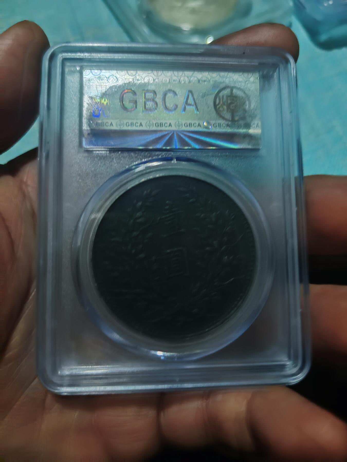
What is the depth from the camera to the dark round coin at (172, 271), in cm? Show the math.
Edge pixels: (71, 259), (273, 259)
Physical size across the line of sight: about 4.9 cm
Size in the image = 273 - 71 = 202 px
Focal length: about 360 px
Distance from the camera = focal length * physical size / size in the image = 360 * 4.9 / 202 = 8.7 cm
